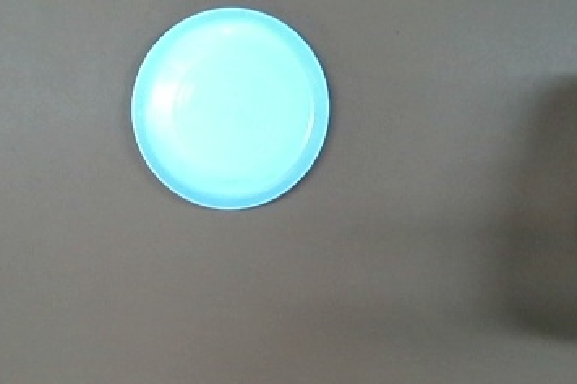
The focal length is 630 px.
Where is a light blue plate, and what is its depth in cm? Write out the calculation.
Position in the image: (230, 98)
Edge pixels: (230, 8), (230, 208)
Size in pixels = 208 - 8 = 200 px
Real size ≈ 18.4 cm
Depth = focal length * real size / size in pixels = 630 * 18.4 / 200 = 58.0 cm
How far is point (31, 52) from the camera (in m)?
0.607
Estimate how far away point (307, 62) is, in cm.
57.9
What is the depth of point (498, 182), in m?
0.602
